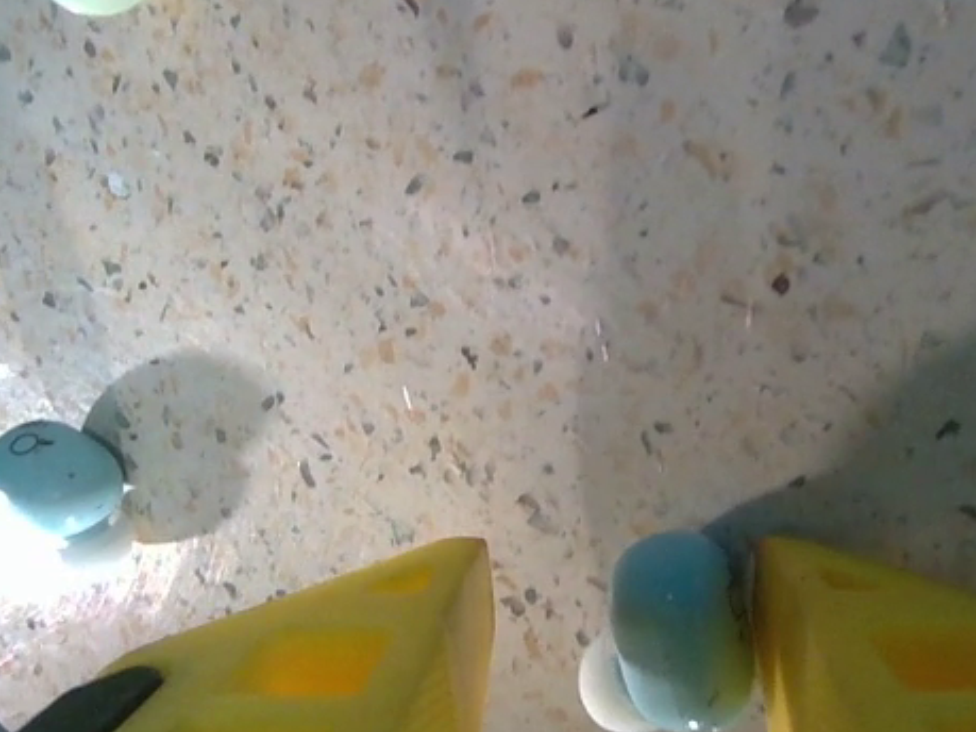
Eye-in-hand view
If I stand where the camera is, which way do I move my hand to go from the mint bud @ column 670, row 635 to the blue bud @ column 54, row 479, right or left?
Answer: left
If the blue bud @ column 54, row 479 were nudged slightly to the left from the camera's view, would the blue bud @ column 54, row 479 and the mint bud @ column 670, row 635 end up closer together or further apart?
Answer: further apart
